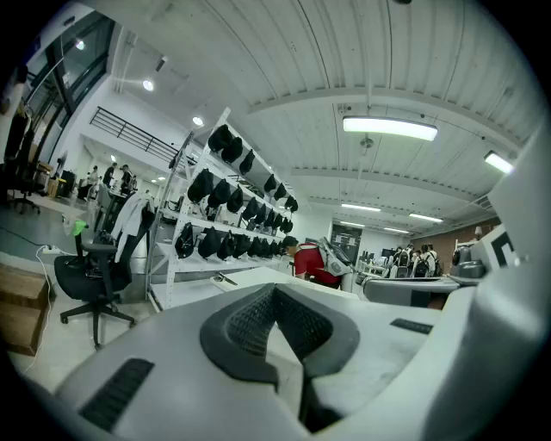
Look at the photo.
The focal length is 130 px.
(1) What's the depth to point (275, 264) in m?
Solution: about 2.30 m
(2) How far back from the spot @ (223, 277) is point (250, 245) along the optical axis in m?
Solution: about 0.74 m
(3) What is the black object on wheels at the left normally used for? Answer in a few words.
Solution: Sitting on
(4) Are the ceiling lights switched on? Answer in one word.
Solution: Yes
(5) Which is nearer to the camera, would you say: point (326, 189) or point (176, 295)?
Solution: point (176, 295)
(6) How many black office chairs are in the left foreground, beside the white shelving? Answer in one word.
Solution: One
